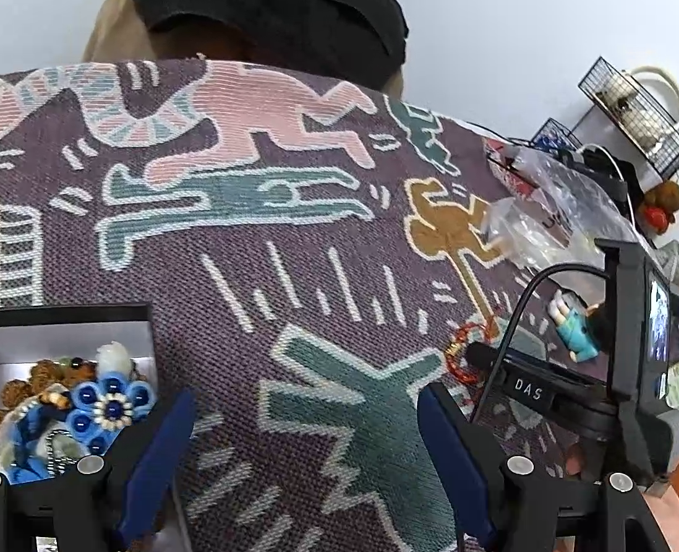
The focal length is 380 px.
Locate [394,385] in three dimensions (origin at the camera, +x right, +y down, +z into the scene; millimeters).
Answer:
(37, 71, 240)

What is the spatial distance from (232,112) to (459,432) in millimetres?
330

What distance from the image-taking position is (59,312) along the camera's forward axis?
0.123m

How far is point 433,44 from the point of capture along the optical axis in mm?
1029

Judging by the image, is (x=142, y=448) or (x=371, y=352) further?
(x=371, y=352)

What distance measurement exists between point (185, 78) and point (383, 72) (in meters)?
0.359

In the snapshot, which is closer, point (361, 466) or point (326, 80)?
point (361, 466)

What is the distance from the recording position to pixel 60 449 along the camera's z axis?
4.37 inches

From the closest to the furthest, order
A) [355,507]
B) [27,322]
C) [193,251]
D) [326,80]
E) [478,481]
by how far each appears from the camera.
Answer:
[478,481] → [27,322] → [355,507] → [193,251] → [326,80]

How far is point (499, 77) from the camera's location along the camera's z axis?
88.4cm

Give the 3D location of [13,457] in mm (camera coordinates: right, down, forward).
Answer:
(-130, 73, 98)

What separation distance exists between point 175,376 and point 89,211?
0.419ft

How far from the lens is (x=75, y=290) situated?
0.588 feet

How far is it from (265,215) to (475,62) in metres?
0.986

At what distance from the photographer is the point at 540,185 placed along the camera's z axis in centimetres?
41.8

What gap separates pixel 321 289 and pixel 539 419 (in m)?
0.223

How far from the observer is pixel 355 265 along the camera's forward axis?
0.286 meters

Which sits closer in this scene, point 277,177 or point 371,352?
point 371,352

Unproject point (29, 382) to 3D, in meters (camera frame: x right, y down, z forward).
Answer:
(-0.133, 0.046, 0.120)

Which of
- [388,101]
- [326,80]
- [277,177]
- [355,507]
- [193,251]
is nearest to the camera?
[355,507]

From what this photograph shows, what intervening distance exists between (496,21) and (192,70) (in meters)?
0.956

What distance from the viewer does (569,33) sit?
67.9cm

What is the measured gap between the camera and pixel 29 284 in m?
0.166
